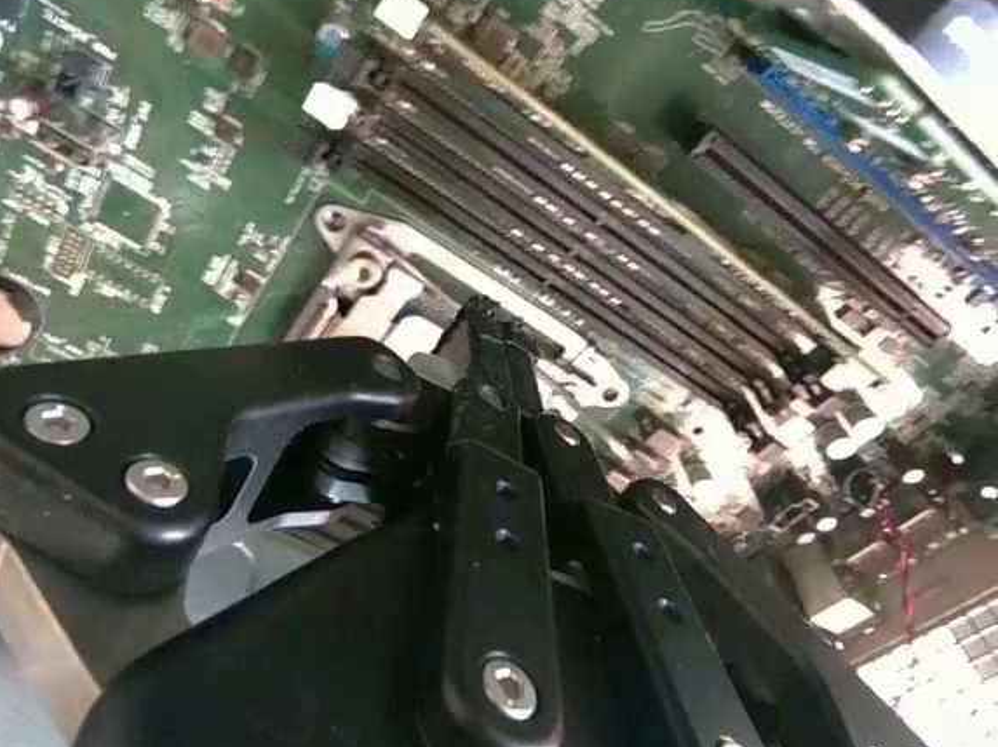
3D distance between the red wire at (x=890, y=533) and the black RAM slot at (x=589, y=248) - 13.9cm
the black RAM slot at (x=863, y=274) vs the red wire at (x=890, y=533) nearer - the black RAM slot
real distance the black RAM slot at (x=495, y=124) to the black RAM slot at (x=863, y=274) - 9.8cm
